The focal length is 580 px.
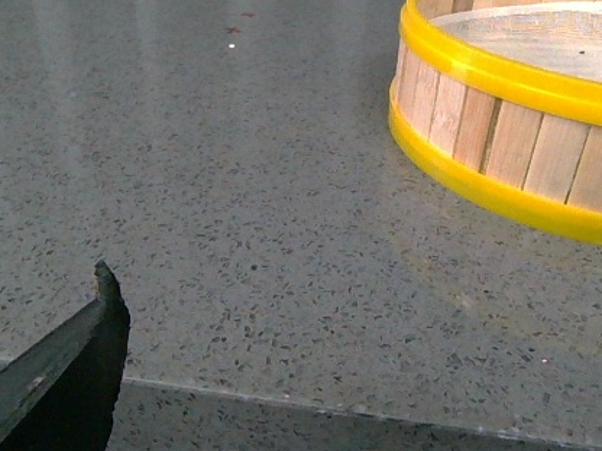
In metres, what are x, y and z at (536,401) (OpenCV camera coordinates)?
(0.070, 0.052, 0.174)

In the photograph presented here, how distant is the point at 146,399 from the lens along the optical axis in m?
0.18

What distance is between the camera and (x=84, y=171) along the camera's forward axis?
0.893ft

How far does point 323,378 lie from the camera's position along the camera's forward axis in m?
0.18

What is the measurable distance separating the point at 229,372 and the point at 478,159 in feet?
0.47

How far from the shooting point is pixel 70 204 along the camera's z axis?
0.25 m

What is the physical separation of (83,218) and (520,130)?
18.3cm

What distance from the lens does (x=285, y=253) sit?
226mm

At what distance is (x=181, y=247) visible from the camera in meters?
0.23

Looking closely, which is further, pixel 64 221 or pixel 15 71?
pixel 15 71

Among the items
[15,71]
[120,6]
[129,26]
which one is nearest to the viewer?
[15,71]

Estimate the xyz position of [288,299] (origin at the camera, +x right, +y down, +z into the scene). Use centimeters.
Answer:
(-0.4, 2.6, 20.5)

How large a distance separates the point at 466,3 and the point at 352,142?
14.2cm

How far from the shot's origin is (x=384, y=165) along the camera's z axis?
28.6cm

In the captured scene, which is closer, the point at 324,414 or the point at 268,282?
the point at 324,414

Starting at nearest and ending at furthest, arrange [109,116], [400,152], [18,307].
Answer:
[18,307] < [400,152] < [109,116]

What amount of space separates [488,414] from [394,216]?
3.98 inches

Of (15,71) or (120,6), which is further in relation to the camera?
(120,6)

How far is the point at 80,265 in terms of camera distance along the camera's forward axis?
0.714ft

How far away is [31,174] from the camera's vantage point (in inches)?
10.61

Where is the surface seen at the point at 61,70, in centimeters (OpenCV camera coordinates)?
(-15.8, -10.3, 37.8)

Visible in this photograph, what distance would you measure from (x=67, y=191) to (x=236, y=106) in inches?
4.67

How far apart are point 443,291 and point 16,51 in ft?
1.16
